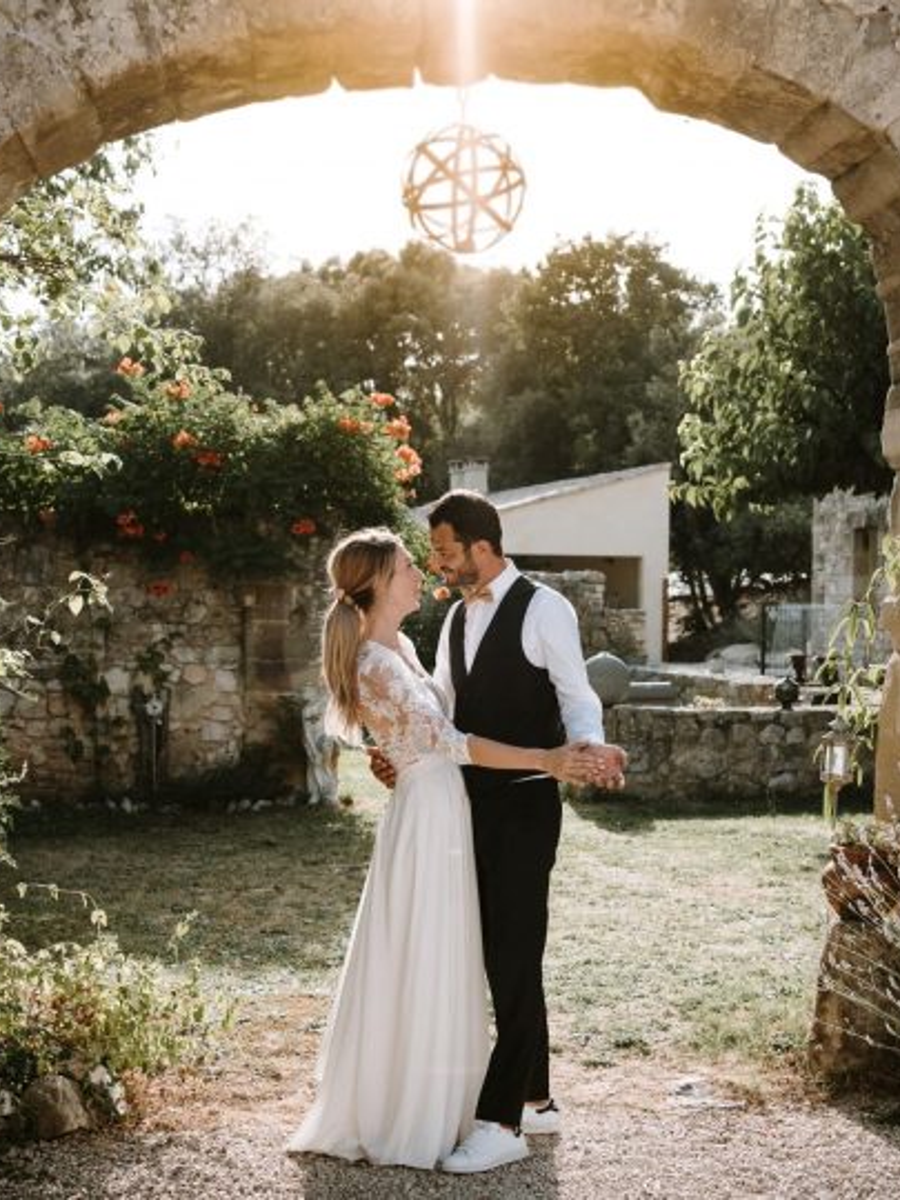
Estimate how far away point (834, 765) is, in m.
4.848
